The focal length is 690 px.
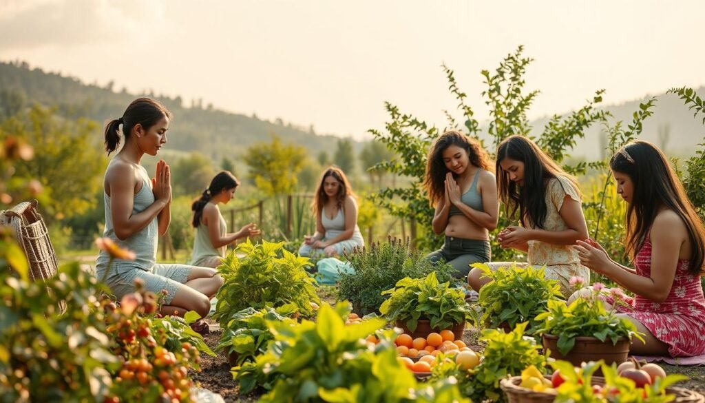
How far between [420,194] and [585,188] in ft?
13.3

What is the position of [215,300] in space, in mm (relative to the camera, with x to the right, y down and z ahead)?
(-1339, 960, 6773)

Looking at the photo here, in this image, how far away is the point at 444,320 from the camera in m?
4.29

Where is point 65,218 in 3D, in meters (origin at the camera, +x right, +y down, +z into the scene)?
(-11.76, 0.71, 28.48)

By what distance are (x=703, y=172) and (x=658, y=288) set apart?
248 centimetres

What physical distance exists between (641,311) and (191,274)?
3.14 m

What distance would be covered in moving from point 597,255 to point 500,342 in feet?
4.03

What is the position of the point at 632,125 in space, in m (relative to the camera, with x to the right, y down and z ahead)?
(2.94, -0.80, 7.30)

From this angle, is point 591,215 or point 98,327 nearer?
point 98,327

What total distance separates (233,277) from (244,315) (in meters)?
0.66

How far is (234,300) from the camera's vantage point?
459cm

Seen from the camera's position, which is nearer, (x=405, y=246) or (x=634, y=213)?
(x=634, y=213)

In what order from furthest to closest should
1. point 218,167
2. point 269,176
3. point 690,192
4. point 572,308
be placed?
1. point 218,167
2. point 269,176
3. point 690,192
4. point 572,308

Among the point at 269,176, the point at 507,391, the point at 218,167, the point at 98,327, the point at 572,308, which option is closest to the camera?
the point at 98,327

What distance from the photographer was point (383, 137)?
8188 millimetres

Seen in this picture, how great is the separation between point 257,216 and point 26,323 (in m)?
12.6

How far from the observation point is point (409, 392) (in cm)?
185

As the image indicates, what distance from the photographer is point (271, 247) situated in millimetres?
4707

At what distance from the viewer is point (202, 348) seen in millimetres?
3508

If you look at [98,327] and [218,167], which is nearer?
[98,327]

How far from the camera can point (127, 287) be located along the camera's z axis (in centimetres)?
452

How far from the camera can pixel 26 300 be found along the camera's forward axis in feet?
5.41

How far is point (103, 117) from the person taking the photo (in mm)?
76312
